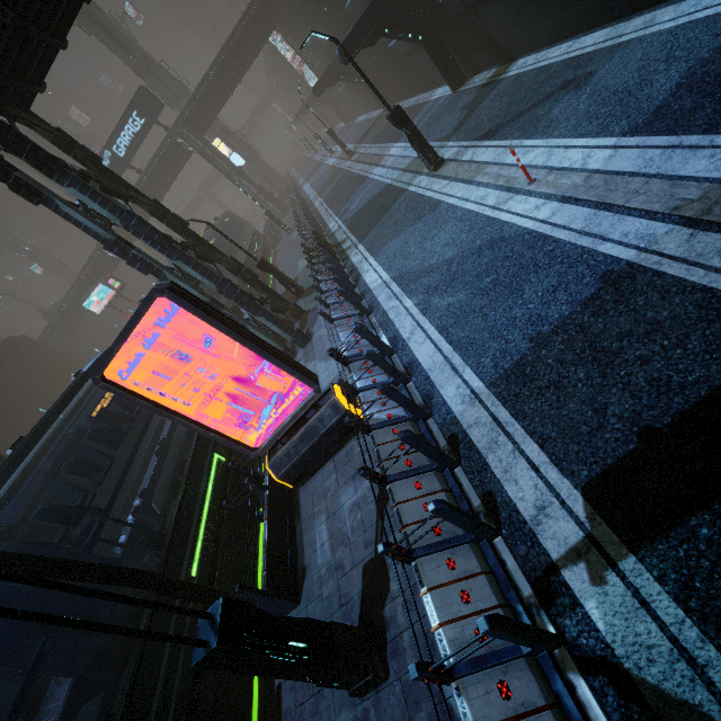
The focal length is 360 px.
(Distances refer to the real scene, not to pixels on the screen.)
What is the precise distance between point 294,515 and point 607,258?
784 centimetres

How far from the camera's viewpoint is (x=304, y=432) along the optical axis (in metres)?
7.98

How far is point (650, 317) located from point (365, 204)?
50.3ft

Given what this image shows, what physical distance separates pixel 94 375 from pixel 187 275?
6888mm

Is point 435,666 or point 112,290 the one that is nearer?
point 435,666

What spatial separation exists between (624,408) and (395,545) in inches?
127

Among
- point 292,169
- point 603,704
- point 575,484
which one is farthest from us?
point 292,169

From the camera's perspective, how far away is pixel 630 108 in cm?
720

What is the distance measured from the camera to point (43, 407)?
33375 mm

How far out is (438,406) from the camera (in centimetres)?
669

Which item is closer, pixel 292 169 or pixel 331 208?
pixel 331 208

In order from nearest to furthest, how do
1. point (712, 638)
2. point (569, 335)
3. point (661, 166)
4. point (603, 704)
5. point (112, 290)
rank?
point (712, 638), point (603, 704), point (569, 335), point (661, 166), point (112, 290)

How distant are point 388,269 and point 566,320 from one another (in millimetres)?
6836

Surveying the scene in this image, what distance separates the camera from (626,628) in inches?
132

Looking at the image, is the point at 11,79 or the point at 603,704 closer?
the point at 603,704

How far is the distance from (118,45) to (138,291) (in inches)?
1268

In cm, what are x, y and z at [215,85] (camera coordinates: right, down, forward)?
(-1288, -2450, 3206)

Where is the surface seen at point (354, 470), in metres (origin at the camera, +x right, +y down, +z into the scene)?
(-0.13, 2.28, 7.49)

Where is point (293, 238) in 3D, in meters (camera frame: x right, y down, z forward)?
(-5.17, -9.42, 27.78)

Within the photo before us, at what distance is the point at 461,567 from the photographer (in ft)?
14.2

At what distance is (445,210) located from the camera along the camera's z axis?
35.7 feet

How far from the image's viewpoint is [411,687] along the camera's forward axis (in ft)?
14.6

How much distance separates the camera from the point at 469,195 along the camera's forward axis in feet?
33.7
